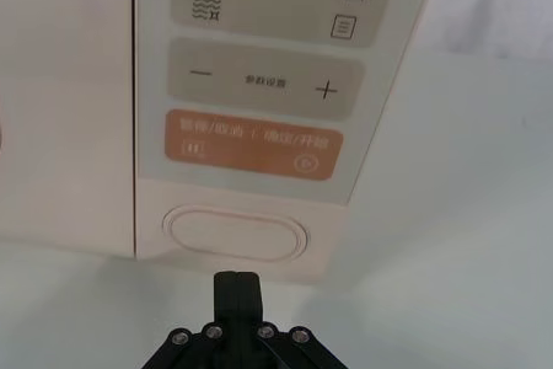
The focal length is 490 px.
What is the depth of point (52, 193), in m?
0.193
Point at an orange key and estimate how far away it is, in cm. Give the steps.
Position in the image: (253, 148)
Edges: (165, 132), (336, 157)
Span in pixels = √((336 − 165)² + (157 − 132)²) = 173 px
Real span ≈ 5.9 cm
Depth = focal length × real span / span in pixels = 490 × 5.9 / 173 = 16.7 cm
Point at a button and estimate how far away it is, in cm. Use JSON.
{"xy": [235, 235], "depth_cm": 19.5}
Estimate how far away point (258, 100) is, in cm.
15.4
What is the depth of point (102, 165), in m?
0.180
